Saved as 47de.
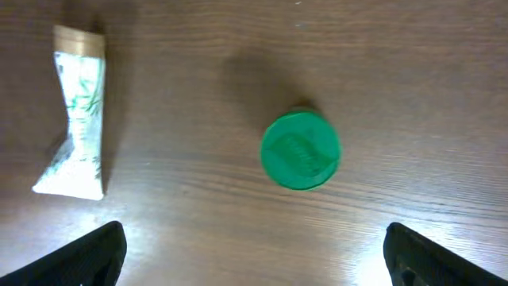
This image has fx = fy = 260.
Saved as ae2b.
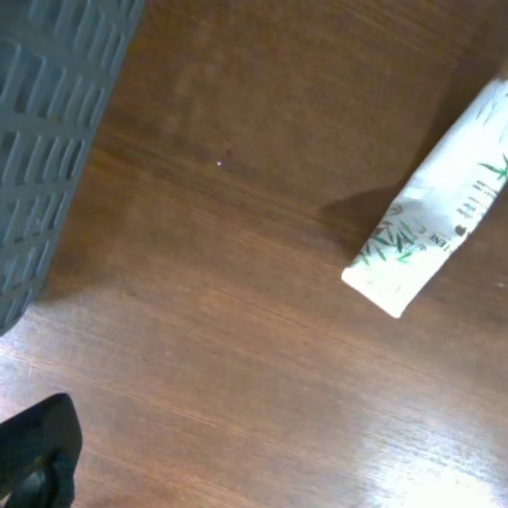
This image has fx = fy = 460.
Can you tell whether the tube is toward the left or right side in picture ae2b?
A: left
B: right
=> B
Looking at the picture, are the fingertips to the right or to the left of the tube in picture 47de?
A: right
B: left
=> A
